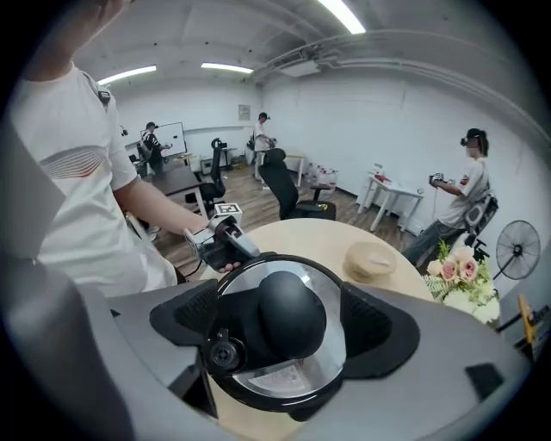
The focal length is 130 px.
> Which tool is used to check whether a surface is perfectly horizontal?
A spirit level
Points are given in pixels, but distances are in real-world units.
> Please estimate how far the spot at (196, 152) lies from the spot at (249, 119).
Roughly 7.3 feet
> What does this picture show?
It shows a gripper's view of a glass lid with a black knob over a round table, in a room where several people are working with handheld devices.
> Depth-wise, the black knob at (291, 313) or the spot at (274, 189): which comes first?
The black knob at (291, 313)
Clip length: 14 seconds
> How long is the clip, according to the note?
14 seconds
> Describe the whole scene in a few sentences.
A wide fisheye view shows a white-walled room with a wood-look floor, where several people stand near tables, some wearing headsets and holding devices. In front is a round, pale wooden table with a glass lid with a black knob close to the camera and a round tan object further back. Pink and cream flowers and a standing fan are on the right, and black office chairs are in the middle of the room.
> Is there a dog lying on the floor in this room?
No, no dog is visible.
